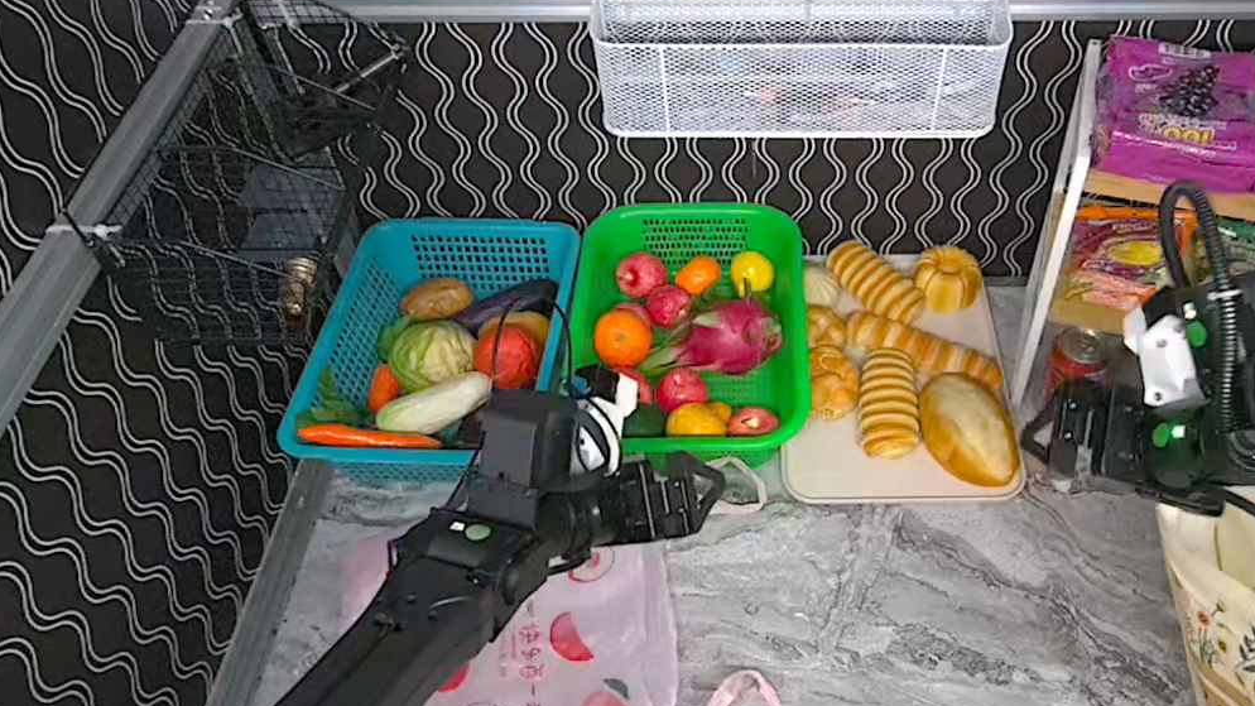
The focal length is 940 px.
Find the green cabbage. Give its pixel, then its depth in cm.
(418, 356), 104.4 cm
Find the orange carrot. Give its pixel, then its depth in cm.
(317, 435), 96.2 cm
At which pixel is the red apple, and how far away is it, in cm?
(642, 275), 117.4 cm
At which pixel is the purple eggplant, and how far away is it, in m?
(538, 294), 1.160 m
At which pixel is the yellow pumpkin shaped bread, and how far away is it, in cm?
(950, 278), 117.7 cm
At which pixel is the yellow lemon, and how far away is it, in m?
(748, 272), 1.176 m
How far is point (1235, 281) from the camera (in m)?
0.528
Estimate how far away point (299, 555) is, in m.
1.004
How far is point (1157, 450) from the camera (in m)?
0.607
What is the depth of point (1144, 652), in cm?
91.9
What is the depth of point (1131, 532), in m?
1.005
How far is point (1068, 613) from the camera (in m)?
0.946
